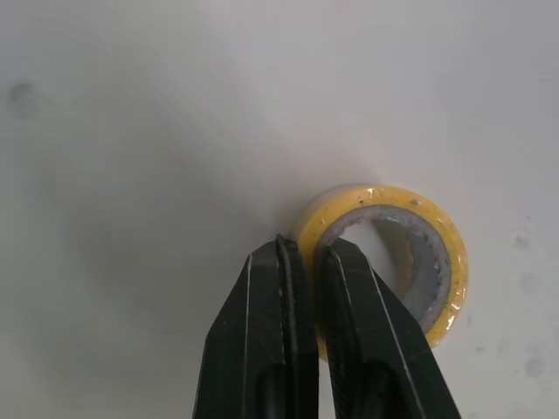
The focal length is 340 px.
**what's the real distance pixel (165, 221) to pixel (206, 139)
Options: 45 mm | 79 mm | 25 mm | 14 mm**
25 mm

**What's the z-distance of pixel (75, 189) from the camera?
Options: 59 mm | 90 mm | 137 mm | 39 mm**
90 mm

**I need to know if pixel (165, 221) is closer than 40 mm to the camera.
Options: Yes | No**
No

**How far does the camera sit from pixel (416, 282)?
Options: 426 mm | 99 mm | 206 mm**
99 mm

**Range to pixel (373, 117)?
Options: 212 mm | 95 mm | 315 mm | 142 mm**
95 mm

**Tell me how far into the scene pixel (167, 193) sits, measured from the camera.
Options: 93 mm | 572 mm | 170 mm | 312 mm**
93 mm

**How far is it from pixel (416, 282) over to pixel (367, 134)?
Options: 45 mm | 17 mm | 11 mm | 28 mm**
45 mm

